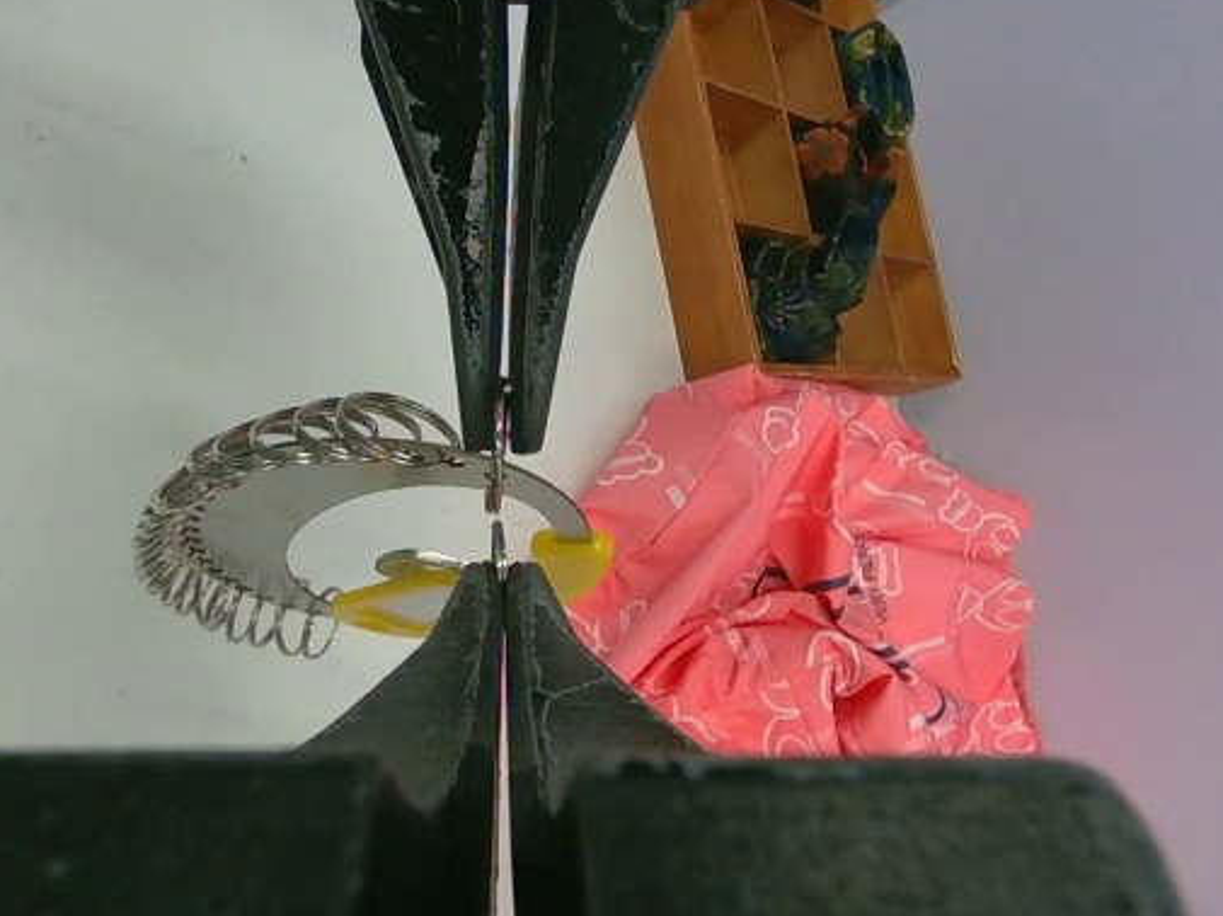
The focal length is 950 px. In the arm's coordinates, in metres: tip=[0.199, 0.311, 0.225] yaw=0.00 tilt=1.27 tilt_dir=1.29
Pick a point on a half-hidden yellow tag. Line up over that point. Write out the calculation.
Half-hidden yellow tag: pixel (403, 597)
Where the gripper would land: (397, 601)
Error right in the image: about -0.003 m
Error up in the image: about -0.001 m
Image right, in the arm's axes = (cos(yaw), sin(yaw)) = (cos(0.00), sin(0.00)) = (1.000, 0.000)
Image up, in the arm's axes = (-sin(yaw), cos(yaw)) = (0.000, 1.000)
Move = error right * image right + error up * image up = -0.003 * (1.000, 0.000) + (-0.001) * (0.000, 1.000) = (-0.003, -0.001) m
New position = tip + move = (0.199, 0.311) + (-0.003, -0.001) = (0.196, 0.310) m
Distance to move = sqrt((-0.003)^2 + (-0.001)^2) = 0.003 m
Lined up before the move (within 0.02 m)? 0.003 < 0.02, so yes
